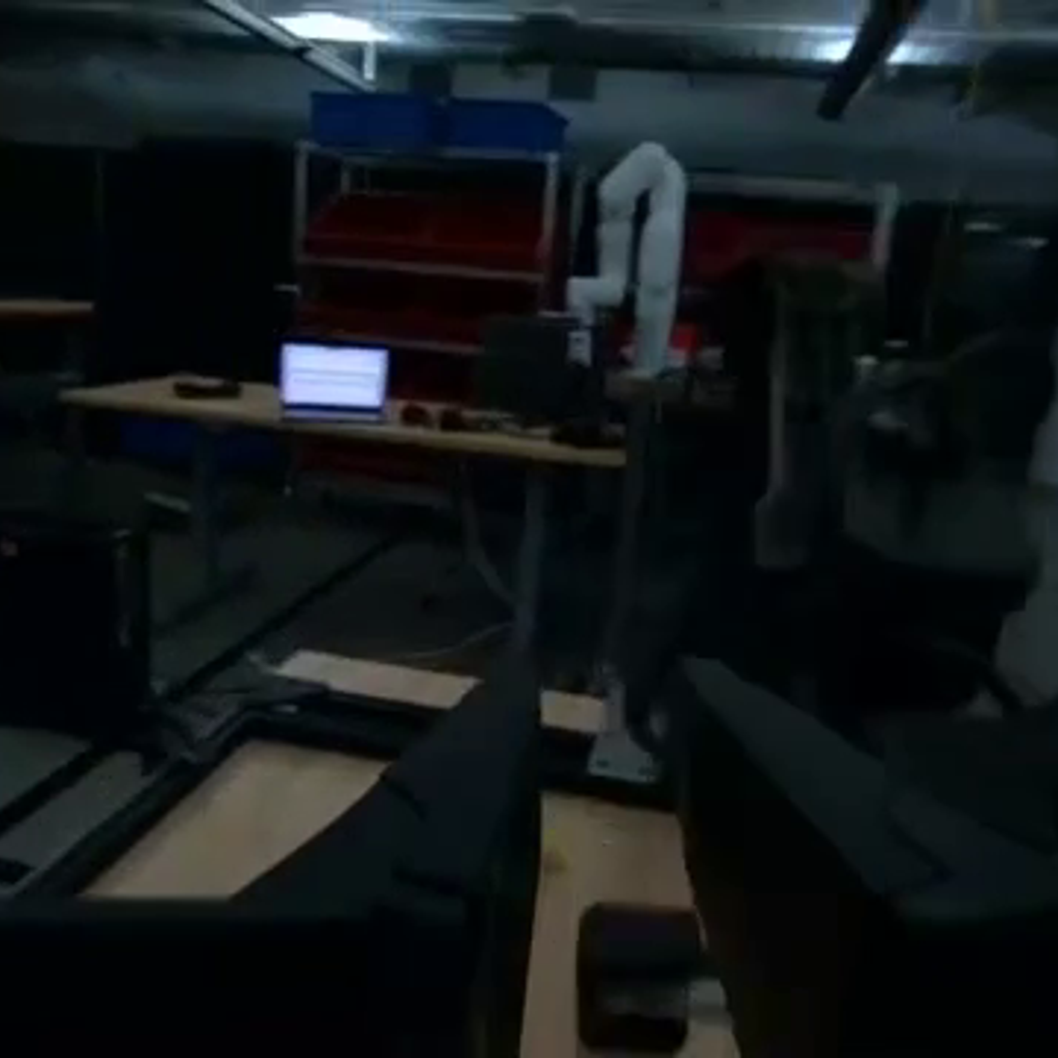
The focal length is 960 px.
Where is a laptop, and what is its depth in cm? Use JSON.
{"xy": [336, 377], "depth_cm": 290.8}
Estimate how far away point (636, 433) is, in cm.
261.8
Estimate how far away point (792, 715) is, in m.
0.090
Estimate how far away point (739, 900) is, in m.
0.083
